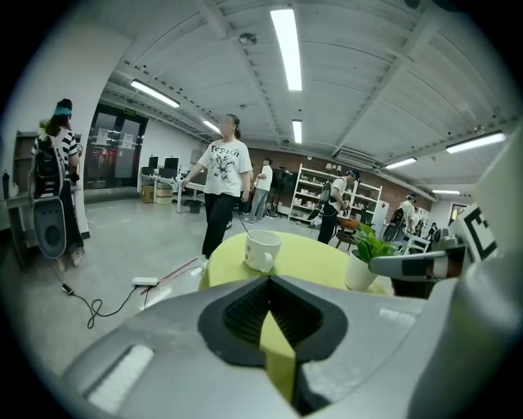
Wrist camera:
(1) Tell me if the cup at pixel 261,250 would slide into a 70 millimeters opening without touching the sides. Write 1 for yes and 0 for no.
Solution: 0
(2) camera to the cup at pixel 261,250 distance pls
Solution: 0.307 meters
